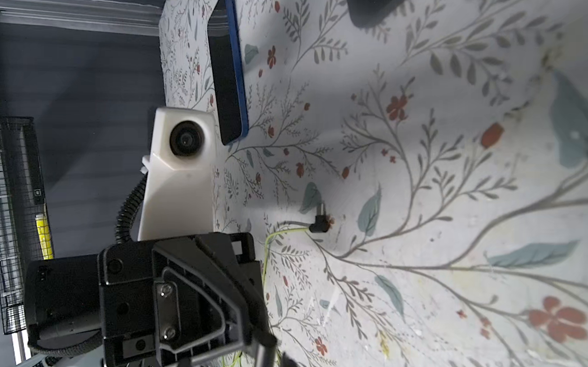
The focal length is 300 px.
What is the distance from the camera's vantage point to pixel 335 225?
0.732ft

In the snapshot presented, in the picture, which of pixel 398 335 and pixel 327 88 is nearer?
pixel 398 335

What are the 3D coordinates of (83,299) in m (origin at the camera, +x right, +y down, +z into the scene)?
(-0.147, 0.076, 0.183)

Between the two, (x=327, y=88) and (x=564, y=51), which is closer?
(x=564, y=51)

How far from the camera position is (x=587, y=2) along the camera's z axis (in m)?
0.117

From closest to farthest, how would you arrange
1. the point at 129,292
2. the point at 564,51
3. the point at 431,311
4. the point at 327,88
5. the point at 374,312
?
the point at 564,51 < the point at 129,292 < the point at 431,311 < the point at 374,312 < the point at 327,88

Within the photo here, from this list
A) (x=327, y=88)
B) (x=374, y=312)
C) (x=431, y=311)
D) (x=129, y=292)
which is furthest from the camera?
(x=327, y=88)

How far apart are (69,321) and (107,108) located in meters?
0.641

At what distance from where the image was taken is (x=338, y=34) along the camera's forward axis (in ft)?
0.679

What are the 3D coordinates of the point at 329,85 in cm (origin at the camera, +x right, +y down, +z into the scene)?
(2.1, -6.1, 21.7)

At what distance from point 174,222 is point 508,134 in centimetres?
16.5

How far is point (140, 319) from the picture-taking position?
0.147 meters

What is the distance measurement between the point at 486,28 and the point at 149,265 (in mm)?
181

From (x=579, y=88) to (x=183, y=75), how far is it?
20.79 inches

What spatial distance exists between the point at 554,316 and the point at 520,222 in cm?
3.3

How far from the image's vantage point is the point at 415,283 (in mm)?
173

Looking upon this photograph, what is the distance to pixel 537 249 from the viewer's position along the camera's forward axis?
13.0 centimetres

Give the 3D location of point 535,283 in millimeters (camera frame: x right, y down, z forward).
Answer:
(89, 36, 131)

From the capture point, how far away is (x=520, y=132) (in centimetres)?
13.3

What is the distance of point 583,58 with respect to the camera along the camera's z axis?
119mm

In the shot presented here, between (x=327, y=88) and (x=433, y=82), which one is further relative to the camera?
(x=327, y=88)

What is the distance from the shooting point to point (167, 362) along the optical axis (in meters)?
0.139

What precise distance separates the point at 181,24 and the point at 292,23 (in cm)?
35.2
